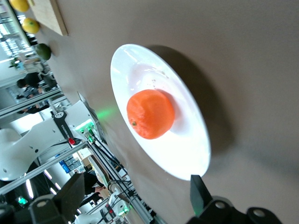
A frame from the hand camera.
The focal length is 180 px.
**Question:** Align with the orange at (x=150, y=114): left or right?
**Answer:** Right.

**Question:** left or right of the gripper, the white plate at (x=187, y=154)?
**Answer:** Right.

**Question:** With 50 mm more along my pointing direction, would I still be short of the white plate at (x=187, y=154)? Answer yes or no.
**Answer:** Yes.

